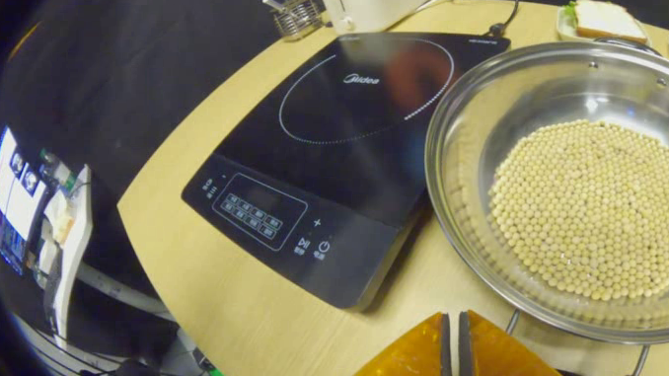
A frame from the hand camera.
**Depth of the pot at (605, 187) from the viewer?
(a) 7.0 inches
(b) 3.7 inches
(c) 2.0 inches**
a

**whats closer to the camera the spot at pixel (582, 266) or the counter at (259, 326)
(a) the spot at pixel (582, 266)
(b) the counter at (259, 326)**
a

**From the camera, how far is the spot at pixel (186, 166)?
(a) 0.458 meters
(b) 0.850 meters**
a

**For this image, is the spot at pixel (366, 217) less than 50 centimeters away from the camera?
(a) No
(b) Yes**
b

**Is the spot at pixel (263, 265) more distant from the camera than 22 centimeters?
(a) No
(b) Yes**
b

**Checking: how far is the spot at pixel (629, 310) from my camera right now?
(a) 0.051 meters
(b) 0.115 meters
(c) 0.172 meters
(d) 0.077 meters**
b

